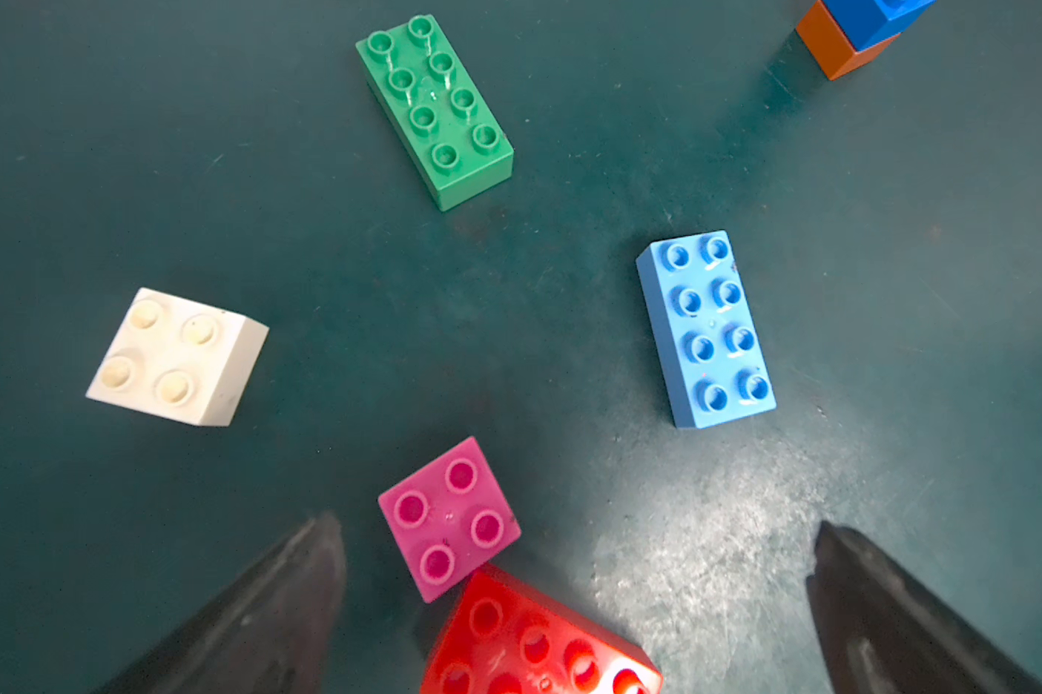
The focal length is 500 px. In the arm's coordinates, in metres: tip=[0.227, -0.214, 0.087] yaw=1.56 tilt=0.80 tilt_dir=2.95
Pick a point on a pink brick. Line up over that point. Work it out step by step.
Pink brick: pixel (450, 517)
Going straight down, the gripper lands at: (539, 512)
Gap right in the image ≈ -0.028 m
Gap up in the image ≈ 0.001 m
Image right, in the arm's axes = (cos(yaw), sin(yaw)) = (cos(1.56), sin(1.56)) = (0.011, 1.000)
Image up, in the arm's axes = (-sin(yaw), cos(yaw)) = (-1.000, 0.011)
Move = gap right × image right + gap up × image up = -0.028 × (0.011, 1.000) + 0.001 × (-1.000, 0.011) = (-0.001, -0.028) m
New position = tip + move = (0.227, -0.214) + (-0.001, -0.028) = (0.226, -0.242) m
Distance to move = √((-0.001)² + (-0.028)²) = 0.028 m
Already lined up (within 0.02 m)? 0.028 ≥ 0.02, so no
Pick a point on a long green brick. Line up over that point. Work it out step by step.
Long green brick: pixel (437, 110)
Going straight down, the gripper lands at: (539, 512)
Gap right in the image ≈ -0.042 m
Gap up in the image ≈ 0.126 m
Image right, in the arm's axes = (cos(yaw), sin(yaw)) = (cos(1.56), sin(1.56)) = (0.011, 1.000)
Image up, in the arm's axes = (-sin(yaw), cos(yaw)) = (-1.000, 0.011)
Move = gap right × image right + gap up × image up = -0.042 × (0.011, 1.000) + 0.126 × (-1.000, 0.011) = (-0.126, -0.041) m
New position = tip + move = (0.227, -0.214) + (-0.126, -0.041) = (0.101, -0.255) m
Distance to move = √((-0.126)² + (-0.041)²) = 0.133 m
Already lined up (within 0.02 m)? 0.133 ≥ 0.02, so no
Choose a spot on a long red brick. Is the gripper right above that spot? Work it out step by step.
Long red brick: pixel (536, 659)
Going straight down, the gripper lands at: (539, 512)
Gap right in the image ≈ -0.003 m
Gap up in the image ≈ -0.033 m
Image right, in the arm's axes = (cos(yaw), sin(yaw)) = (cos(1.56), sin(1.56)) = (0.011, 1.000)
Image up, in the arm's axes = (-sin(yaw), cos(yaw)) = (-1.000, 0.011)
Move = gap right × image right + gap up × image up = -0.003 × (0.011, 1.000) + (-0.033) × (-1.000, 0.011) = (0.033, -0.003) m
New position = tip + move = (0.227, -0.214) + (0.033, -0.003) = (0.260, -0.217) m
Distance to move = √(0.033² + (-0.003)²) = 0.033 m
Lined up (within 0.02 m)? 0.033 ≥ 0.02, so no
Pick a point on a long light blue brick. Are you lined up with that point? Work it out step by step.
Long light blue brick: pixel (705, 328)
Going straight down, the gripper lands at: (539, 512)
Gap right in the image ≈ 0.055 m
Gap up in the image ≈ 0.057 m
Image right, in the arm's axes = (cos(yaw), sin(yaw)) = (cos(1.56), sin(1.56)) = (0.011, 1.000)
Image up, in the arm's axes = (-sin(yaw), cos(yaw)) = (-1.000, 0.011)
Move = gap right × image right + gap up × image up = 0.055 × (0.011, 1.000) + 0.057 × (-1.000, 0.011) = (-0.056, 0.056) m
New position = tip + move = (0.227, -0.214) + (-0.056, 0.056) = (0.171, -0.158) m
Distance to move = √((-0.056)² + 0.056²) = 0.079 m
Lined up (within 0.02 m)? 0.079 ≥ 0.02, so no
